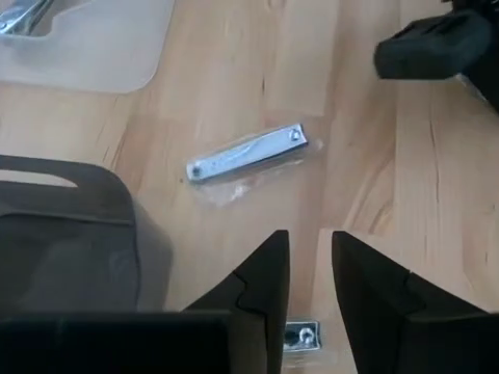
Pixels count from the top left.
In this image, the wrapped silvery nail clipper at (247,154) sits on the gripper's left.
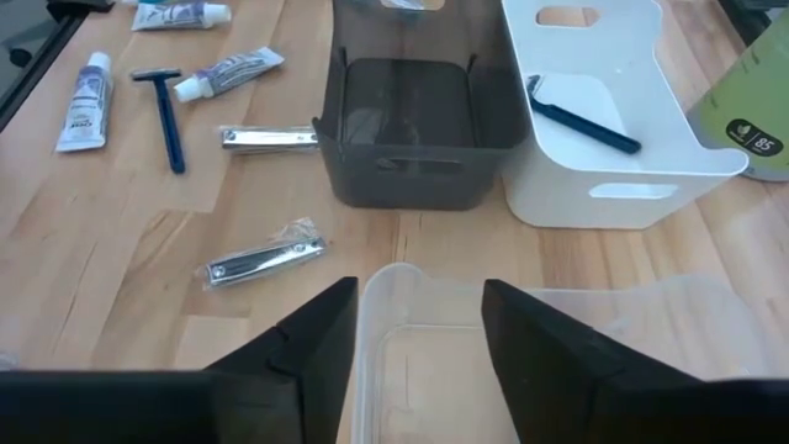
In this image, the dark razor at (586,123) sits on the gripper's right.
